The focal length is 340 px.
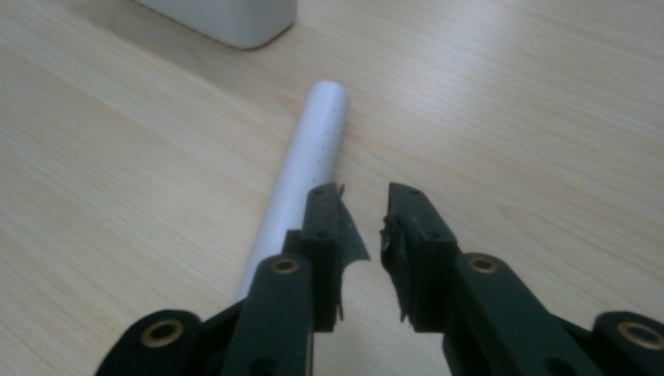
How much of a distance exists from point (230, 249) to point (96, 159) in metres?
0.094

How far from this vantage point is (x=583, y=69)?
266mm

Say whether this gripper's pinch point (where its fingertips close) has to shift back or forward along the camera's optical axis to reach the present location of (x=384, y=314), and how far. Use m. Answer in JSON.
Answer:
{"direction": "forward", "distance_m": 0.038}

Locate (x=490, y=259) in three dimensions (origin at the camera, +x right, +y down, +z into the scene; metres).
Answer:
(0.034, 0.015, 0.072)

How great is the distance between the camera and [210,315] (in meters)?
0.143

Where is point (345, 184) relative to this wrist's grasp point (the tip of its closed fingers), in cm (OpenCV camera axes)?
(-0.1, -0.9, 7.5)

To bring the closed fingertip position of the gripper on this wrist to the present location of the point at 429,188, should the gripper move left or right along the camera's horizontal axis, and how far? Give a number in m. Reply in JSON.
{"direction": "right", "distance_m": 0.046}

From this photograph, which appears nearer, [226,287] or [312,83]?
[226,287]

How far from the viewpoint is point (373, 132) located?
0.210 m

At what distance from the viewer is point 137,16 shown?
253mm

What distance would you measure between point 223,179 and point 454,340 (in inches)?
5.66

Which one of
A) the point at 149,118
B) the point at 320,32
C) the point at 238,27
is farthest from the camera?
the point at 320,32

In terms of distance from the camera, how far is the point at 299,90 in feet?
0.737

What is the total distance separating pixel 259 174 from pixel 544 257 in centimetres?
15.4

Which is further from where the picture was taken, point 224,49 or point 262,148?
point 224,49

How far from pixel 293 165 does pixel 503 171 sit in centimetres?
12.5

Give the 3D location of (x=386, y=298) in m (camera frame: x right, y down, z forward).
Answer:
(0.025, 0.050, 0.154)

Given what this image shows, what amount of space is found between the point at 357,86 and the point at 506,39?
0.146 meters

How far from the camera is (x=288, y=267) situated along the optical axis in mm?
71

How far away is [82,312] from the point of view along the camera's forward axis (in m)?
0.140

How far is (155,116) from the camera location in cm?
20.1

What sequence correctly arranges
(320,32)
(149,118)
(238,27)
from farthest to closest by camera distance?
(320,32), (238,27), (149,118)

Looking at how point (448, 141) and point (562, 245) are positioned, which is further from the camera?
point (448, 141)

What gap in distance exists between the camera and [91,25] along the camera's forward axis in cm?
24.4

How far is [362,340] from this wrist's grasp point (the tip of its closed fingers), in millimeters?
66

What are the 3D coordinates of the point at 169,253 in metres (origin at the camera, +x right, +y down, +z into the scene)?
(-0.075, 0.030, 0.157)

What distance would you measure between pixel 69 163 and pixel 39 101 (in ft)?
0.185
